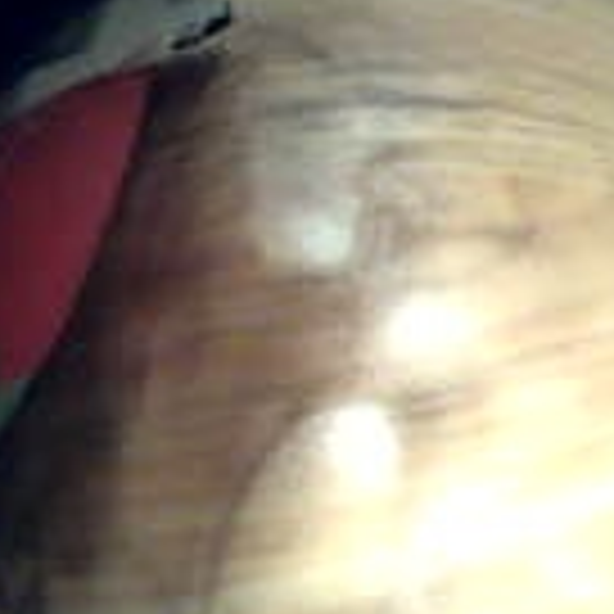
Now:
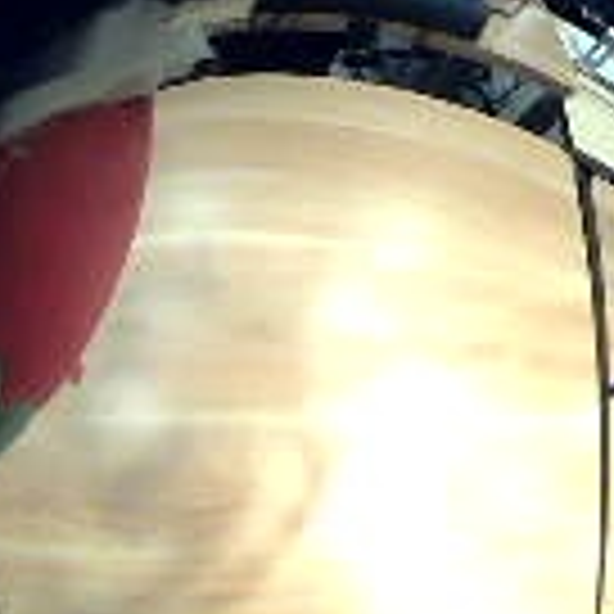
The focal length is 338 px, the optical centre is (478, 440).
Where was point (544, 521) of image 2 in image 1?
out of view
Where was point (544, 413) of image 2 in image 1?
out of view
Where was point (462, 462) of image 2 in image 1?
out of view
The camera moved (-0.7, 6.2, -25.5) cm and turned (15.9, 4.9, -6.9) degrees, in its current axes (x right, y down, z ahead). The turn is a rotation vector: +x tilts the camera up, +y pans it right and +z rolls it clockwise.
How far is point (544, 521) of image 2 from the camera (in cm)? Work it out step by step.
In image 1: out of view, so can't triangulate
Depth ≈ 35.5 cm
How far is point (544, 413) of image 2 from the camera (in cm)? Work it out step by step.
In image 1: out of view, so can't triangulate
Depth ≈ 36.0 cm
